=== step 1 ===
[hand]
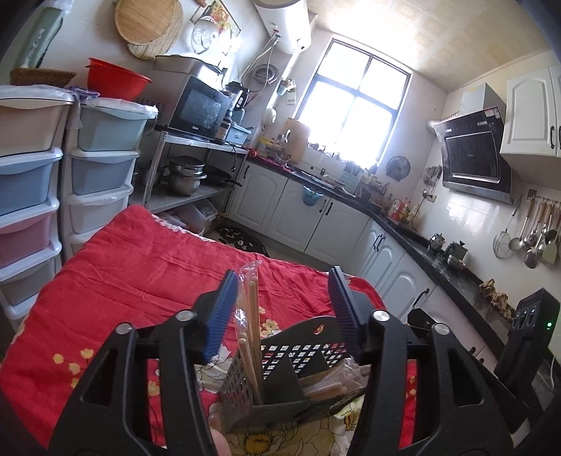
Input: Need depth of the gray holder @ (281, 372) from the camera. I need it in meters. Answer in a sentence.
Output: Measured from the camera, the gray holder @ (281, 372) is 0.20 m away.
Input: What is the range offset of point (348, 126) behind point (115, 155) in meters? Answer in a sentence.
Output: How much farther point (348, 126) is than point (115, 155) from the camera: 1.71 m.
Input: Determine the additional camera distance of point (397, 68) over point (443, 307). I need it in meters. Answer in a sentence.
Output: The camera's distance to point (397, 68) is greater than its distance to point (443, 307) by 1.36 m.
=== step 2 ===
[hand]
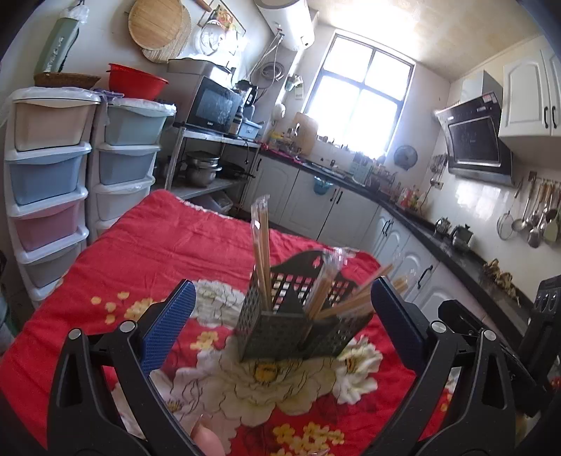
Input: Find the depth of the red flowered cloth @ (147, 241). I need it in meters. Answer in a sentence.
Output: The distance from the camera to the red flowered cloth @ (147, 241) comes out to 0.39 m.
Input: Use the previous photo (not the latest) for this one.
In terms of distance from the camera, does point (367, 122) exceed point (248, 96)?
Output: yes
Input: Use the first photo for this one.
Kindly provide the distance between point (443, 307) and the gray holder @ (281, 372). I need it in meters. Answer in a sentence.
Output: The distance of point (443, 307) from the gray holder @ (281, 372) is about 0.74 m.
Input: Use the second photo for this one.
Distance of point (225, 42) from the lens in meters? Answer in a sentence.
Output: The distance between the lens and point (225, 42) is 1.12 m.
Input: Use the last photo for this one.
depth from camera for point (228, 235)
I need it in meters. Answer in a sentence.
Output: From where the picture was taken, point (228, 235) is about 0.56 m away.
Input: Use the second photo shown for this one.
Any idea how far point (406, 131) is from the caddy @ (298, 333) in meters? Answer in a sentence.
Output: The estimated distance from the caddy @ (298, 333) to point (406, 131) is 2.66 m.
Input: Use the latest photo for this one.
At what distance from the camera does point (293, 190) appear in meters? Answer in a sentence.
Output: Point (293, 190) lies at roughly 2.00 m from the camera.
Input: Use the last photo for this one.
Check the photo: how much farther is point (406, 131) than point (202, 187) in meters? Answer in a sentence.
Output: Relative to the camera, point (406, 131) is deeper than point (202, 187) by 0.76 m.
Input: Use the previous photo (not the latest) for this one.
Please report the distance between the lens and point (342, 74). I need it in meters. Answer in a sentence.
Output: Point (342, 74) appears at a camera distance of 2.13 m.
